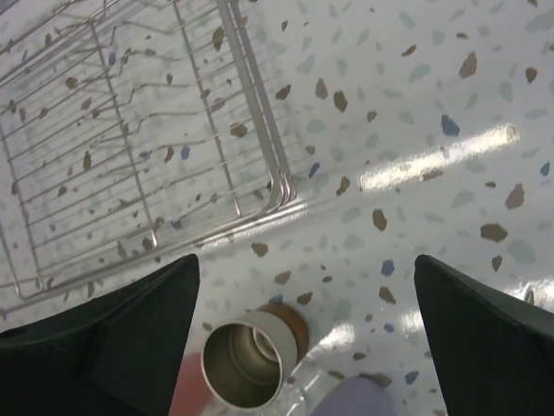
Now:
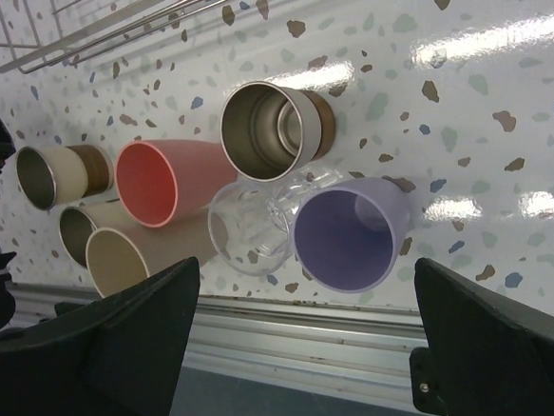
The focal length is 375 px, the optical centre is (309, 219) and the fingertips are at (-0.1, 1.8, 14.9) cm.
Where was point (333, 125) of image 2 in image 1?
[305, 330]
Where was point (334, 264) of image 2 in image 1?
out of view
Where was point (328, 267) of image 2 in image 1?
out of view
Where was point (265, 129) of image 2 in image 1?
[243, 346]
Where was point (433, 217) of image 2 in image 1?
[415, 409]
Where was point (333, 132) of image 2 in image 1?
[306, 337]
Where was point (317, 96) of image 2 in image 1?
[286, 308]
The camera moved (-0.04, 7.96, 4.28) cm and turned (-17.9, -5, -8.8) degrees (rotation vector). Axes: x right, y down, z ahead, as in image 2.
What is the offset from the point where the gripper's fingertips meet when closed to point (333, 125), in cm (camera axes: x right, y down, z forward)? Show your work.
In image 1: (305, 330)
Lens distortion: small
Without the rotation = (305, 330) rotated by (17.9, 5, 8.8) degrees = (330, 211)
Disparity in y = 211 − 125 = 86 px
Pixels from centre = 211 − 219 = -8 px
Depth = (focal length × move down − pixels from centre × move ahead) ÷ disparity = (375 × 7.96 − (-8) × 4.28) ÷ 86 = (2985 − (-34.24)) ÷ 86 = 3019.24 ÷ 86 = 35.1 cm
Right of the camera = (x − centre x) × depth ÷ focal length = (333 − 309) × 35.1 ÷ 375 = 2.2 cm
Down from the camera = (y − centre y) × depth ÷ focal length = (125 − 219) × 35.1 ÷ 375 = -8.8 cm
Offset = (right, down, depth) − fingertips = (2.2, -8.8, 35.1) − (-0.1, 1.8, 14.9) = (2.3, -10.6, 20.2) cm
Would closing now pinch that exact spot? no
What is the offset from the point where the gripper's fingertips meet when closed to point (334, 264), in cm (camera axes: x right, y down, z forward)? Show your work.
In image 1: out of view, so can't triangulate
Depth by eye ≈ 28.9 cm
Right of the camera = (x − centre x) × depth ÷ focal length = (334 − 309) × 28.9 ÷ 375 = 1.9 cm
Down from the camera = (y − centre y) × depth ÷ focal length = (264 − 219) × 28.9 ÷ 375 = 3.5 cm
Offset = (right, down, depth) − fingertips = (1.9, 3.5, 28.9) − (-0.1, 1.8, 14.9) = (2.0, 1.7, 14.0) cm
Would closing now pinch that exact spot? no
